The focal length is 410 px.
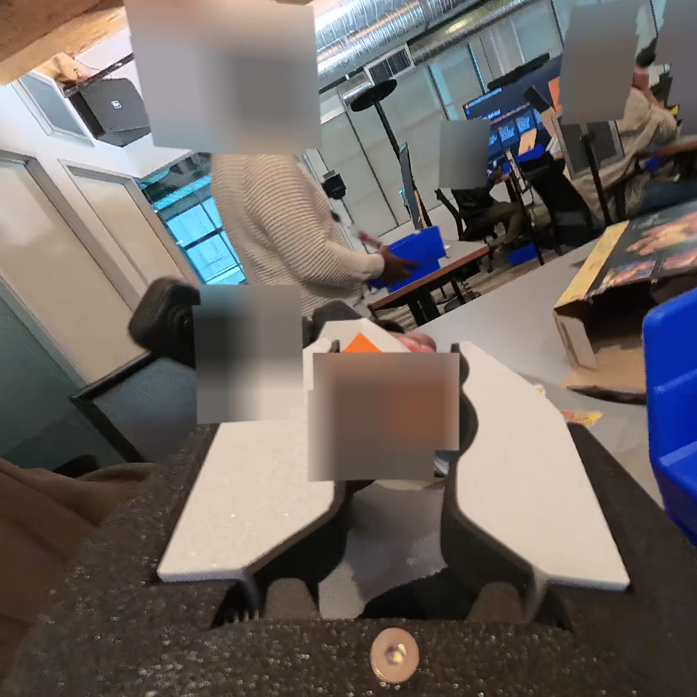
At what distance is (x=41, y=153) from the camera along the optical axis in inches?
123.68

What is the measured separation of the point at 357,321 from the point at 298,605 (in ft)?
0.52

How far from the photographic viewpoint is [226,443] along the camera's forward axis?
0.09m

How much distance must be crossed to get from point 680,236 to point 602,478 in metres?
0.50

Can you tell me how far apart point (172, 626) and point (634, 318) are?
1.858 feet

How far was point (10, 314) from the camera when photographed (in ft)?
7.64

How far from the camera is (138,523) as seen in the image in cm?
7.2

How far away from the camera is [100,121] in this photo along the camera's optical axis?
388.2 cm

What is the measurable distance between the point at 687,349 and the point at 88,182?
4.28 m

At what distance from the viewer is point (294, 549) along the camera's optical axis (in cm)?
6.6

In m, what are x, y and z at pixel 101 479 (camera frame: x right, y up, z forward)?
(-0.254, -0.142, 0.458)

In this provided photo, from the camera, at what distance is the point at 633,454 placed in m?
0.29

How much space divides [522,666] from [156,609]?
50 millimetres

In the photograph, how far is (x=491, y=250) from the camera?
160.91 inches

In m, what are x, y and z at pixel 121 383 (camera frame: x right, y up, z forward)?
(-0.450, -0.079, 0.890)

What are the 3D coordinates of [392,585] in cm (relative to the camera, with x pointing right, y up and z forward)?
(3.7, -18.8, 30.6)

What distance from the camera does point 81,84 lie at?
3.73m
